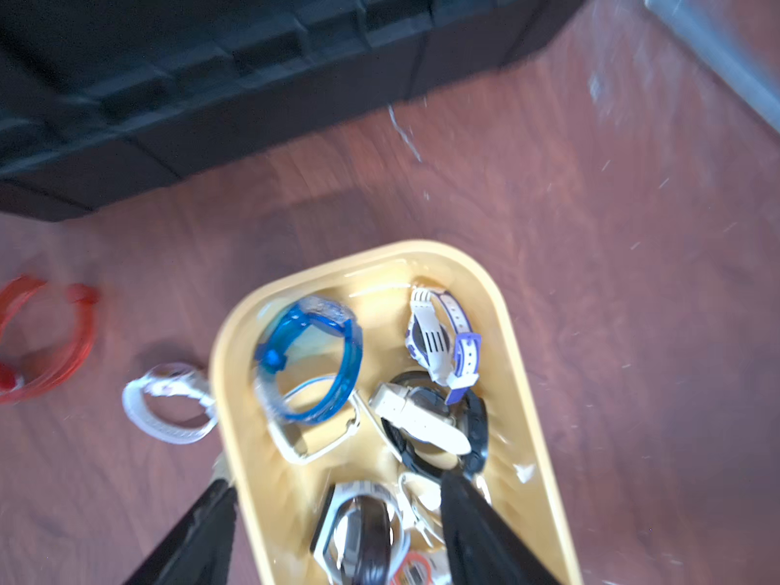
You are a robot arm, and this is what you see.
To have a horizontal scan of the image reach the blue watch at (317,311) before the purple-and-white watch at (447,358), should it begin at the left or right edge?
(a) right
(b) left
(b)
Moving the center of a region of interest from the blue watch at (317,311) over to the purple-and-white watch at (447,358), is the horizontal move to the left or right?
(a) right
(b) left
(a)
